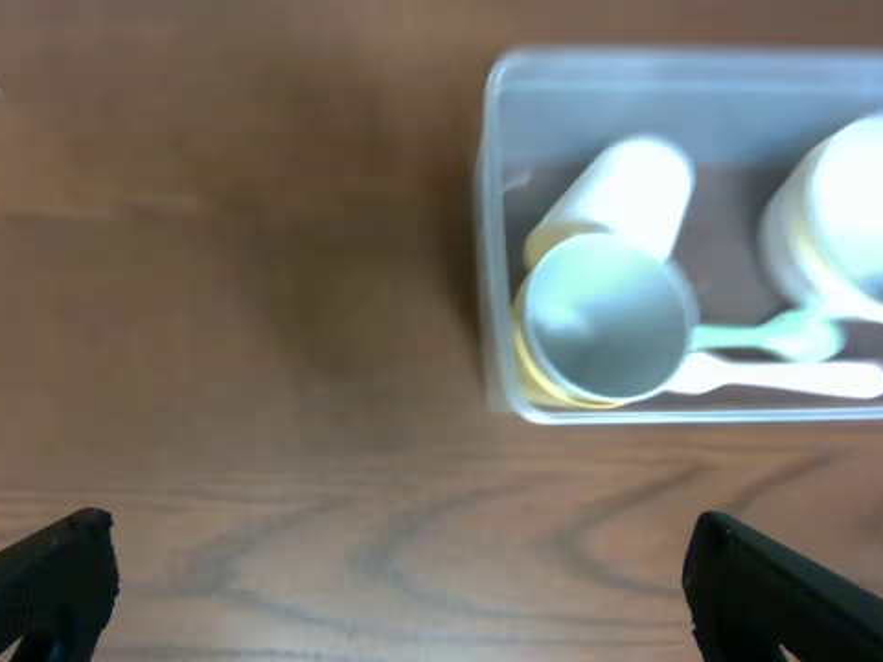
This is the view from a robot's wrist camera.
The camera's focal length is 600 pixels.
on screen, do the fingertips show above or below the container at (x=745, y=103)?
Below.
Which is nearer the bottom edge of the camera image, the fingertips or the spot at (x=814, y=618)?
The spot at (x=814, y=618).
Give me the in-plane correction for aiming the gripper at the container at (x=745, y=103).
Right by 7.8 inches, up by 1.7 inches.
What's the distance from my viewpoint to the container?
13.0 inches.
